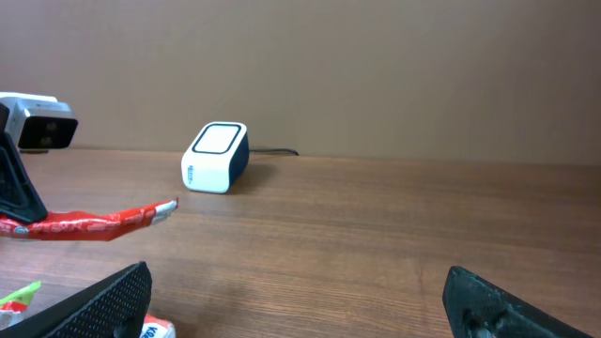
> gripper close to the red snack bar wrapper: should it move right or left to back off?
right
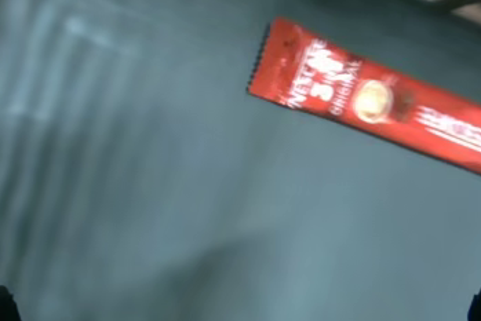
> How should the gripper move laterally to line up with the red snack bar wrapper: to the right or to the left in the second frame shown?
right
